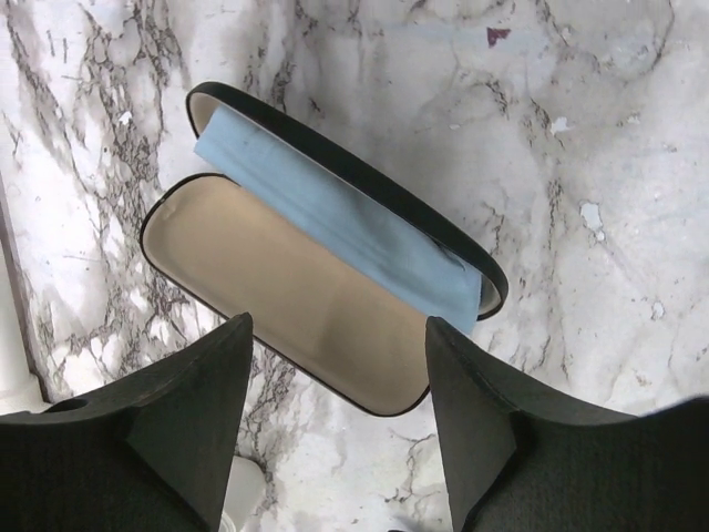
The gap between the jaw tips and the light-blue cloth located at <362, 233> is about 0.049 m.
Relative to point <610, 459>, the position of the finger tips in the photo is higher.
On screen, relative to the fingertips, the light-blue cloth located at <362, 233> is higher.
